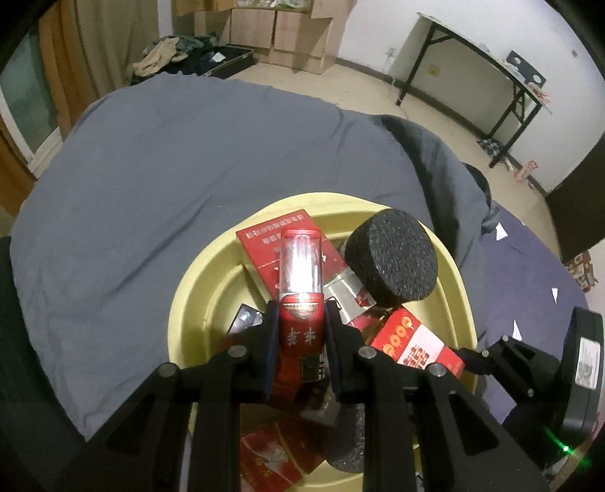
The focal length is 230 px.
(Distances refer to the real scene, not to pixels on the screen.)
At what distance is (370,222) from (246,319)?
0.369ft

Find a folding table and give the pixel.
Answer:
(468, 43)

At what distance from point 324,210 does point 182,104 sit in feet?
0.88

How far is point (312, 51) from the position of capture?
1.12 m

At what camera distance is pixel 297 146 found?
0.25 m

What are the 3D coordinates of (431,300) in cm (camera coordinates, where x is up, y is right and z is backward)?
(-5.1, 13.0, -20.0)

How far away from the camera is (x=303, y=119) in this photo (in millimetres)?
271

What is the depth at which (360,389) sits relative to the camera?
65 mm

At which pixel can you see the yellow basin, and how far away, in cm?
(182, 298), 13.9 cm

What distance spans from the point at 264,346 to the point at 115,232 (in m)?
0.20

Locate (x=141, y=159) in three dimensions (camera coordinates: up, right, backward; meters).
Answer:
(0.105, -0.186, -0.213)

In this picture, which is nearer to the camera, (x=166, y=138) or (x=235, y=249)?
(x=235, y=249)

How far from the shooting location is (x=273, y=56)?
1215 mm

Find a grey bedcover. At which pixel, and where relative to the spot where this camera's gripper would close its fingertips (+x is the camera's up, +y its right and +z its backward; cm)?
(169, 159), offset (13.6, -14.6, -8.8)

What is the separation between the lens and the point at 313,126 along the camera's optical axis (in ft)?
0.88

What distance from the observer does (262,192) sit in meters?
0.22

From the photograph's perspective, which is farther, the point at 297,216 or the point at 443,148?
the point at 443,148

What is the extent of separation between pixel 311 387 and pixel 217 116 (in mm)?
307

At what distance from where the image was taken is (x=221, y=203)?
0.690ft

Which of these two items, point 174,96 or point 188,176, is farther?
point 174,96
